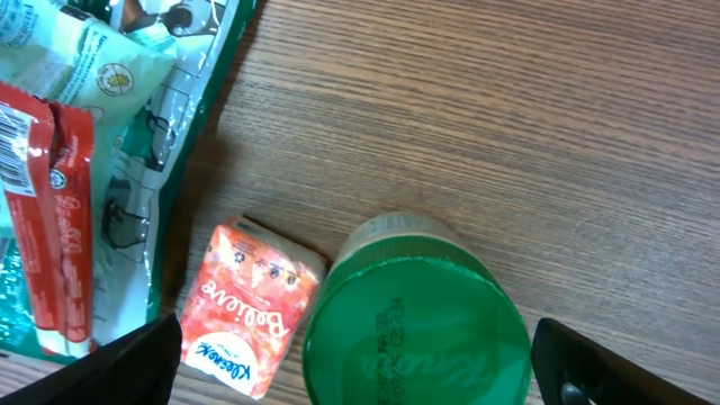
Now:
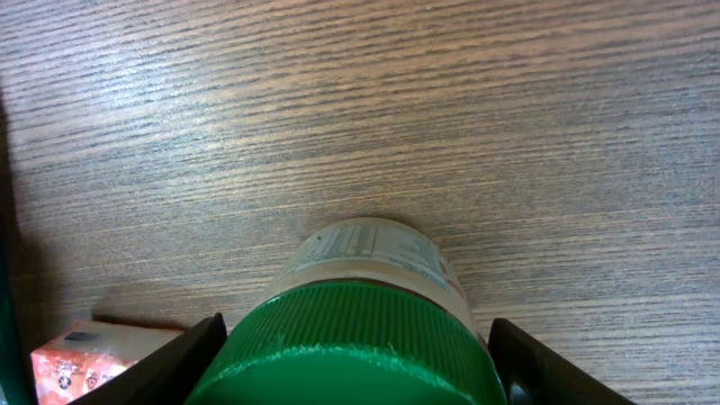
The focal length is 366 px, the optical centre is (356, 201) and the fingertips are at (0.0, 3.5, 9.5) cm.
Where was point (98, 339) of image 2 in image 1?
[262, 234]
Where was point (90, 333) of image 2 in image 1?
[253, 227]
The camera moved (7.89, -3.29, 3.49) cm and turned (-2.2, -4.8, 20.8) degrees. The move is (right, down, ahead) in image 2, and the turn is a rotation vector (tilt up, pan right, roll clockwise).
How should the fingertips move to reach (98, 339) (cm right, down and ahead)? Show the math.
Same point in image 1: (262, 234)
Lens distortion: small
Without the rotation = (262, 234) rotated by (2.2, 4.8, -20.8) degrees = (309, 245)
Parallax in x = 309 - 98 = 211 px
Pixels from centre = 309 - 356 = -47 px
Depth = (focal length · move right - pixels from centre · move ahead) / parallax = (366 · 7.89 - (-47) · 3.49) / 211 = (2887.74 - (-164.03)) / 211 = 3051.77 / 211 = 14.5 cm
Right of the camera ≈ -10.4 cm
Down from the camera ≈ 5.5 cm
Offset = (right, down, depth) - fingertips = (-10.4, 5.5, 14.5) - (0.0, 3.5, 9.5) = (-10.4, 2.0, 5.0) cm
If I closed now, would that point be between the fingertips? no
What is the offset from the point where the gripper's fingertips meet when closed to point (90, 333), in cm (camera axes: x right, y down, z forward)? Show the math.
Same point in image 1: (253, 227)
Lens distortion: small
Without the rotation = (253, 227) rotated by (2.2, 4.8, -20.8) degrees = (298, 242)
Parallax in x = 298 - 90 = 208 px
Pixels from centre = 298 - 356 = -58 px
Depth = (focal length · move right - pixels from centre · move ahead) / parallax = (366 · 7.89 - (-58) · 3.49) / 208 = (2887.74 - (-202.42)) / 208 = 3090.16 / 208 = 14.9 cm
Right of the camera ≈ -11.0 cm
Down from the camera ≈ 5.4 cm
Offset = (right, down, depth) - fingertips = (-11.0, 5.4, 14.9) - (0.0, 3.5, 9.5) = (-11.0, 1.9, 5.4) cm
If I closed now, would that point be between the fingertips? no
